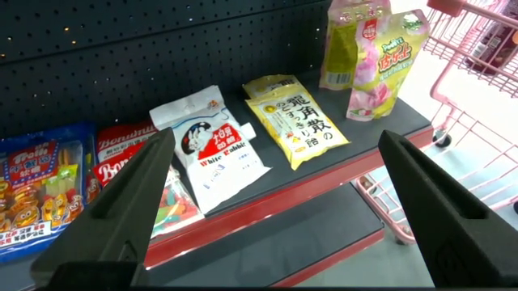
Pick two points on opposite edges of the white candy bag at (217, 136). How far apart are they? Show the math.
True span ≈ 12.4 cm
Opposite edges: (180, 160), (238, 124)
Apparent span = sqrt((238 - 180)^2 + (160 - 124)^2) = 68 px
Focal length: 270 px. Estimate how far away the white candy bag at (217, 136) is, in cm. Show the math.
Depth = focal length * true span / apparent span = 270 * 12.4 / 68 = 49.2 cm
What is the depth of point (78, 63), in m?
0.45
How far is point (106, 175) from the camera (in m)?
0.42
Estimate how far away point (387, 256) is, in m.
0.88
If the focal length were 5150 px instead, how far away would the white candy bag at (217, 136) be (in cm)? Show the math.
Depth = focal length * true span / apparent span = 5150 * 12.4 / 68 = 939.1 cm
